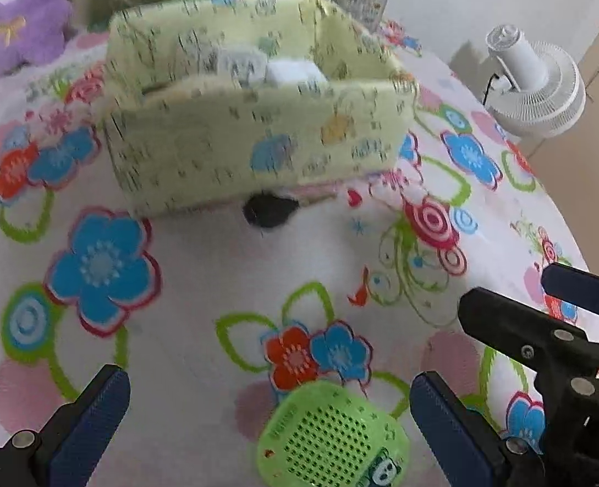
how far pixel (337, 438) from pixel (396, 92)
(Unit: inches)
Around 8.3 in.

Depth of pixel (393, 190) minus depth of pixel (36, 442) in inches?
Around 8.9 in.

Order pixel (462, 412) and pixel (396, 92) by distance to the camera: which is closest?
Pixel (462, 412).

